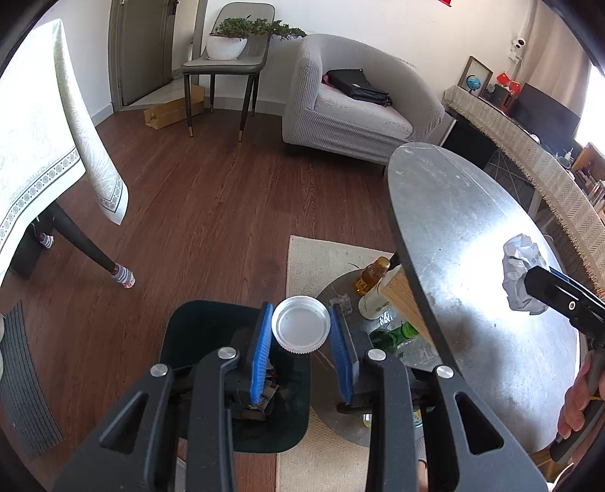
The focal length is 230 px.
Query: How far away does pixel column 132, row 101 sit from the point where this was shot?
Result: 1350 millimeters.
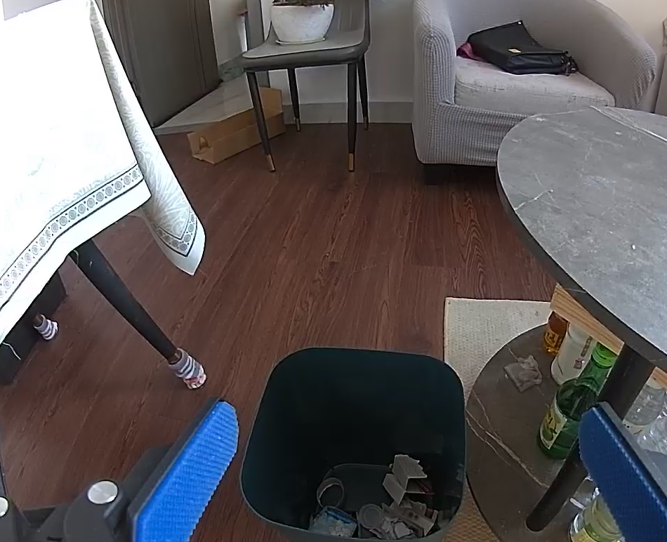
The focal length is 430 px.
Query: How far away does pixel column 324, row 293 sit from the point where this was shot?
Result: 998 millimeters.
